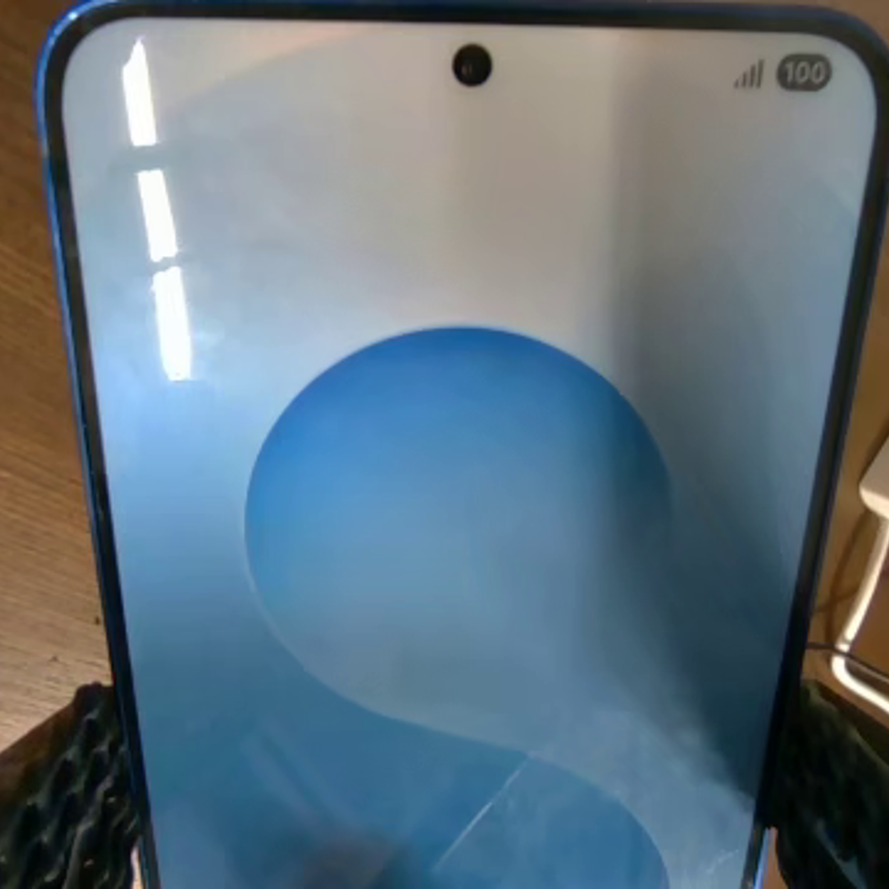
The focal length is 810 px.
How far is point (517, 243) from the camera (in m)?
0.07
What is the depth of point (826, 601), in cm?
47.6
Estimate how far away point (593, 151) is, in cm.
7.2
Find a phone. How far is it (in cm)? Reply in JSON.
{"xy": [470, 235], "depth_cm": 7.4}
